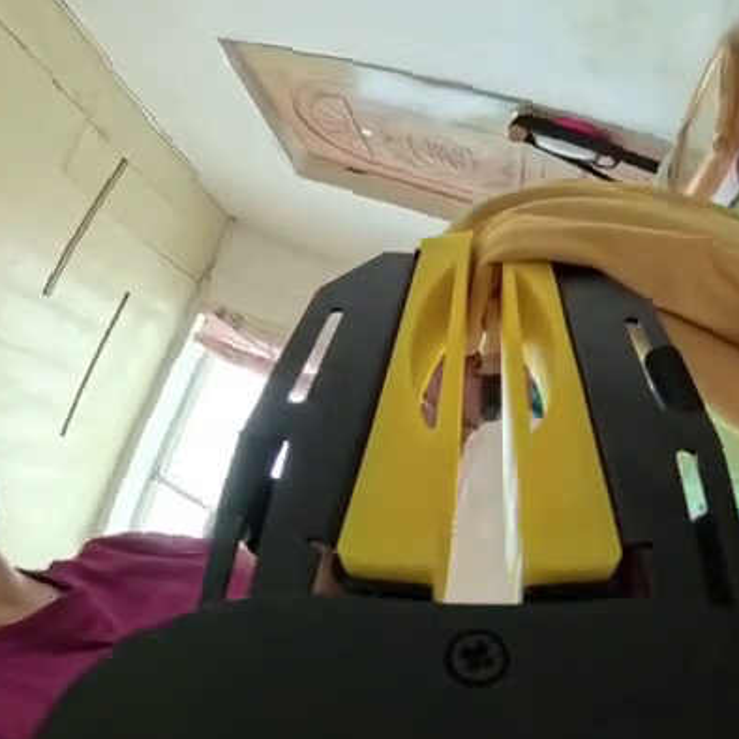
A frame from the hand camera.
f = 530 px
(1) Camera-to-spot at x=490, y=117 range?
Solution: 6 ft
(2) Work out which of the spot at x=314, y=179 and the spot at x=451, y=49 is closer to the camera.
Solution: the spot at x=451, y=49
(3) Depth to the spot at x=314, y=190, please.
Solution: 10 ft
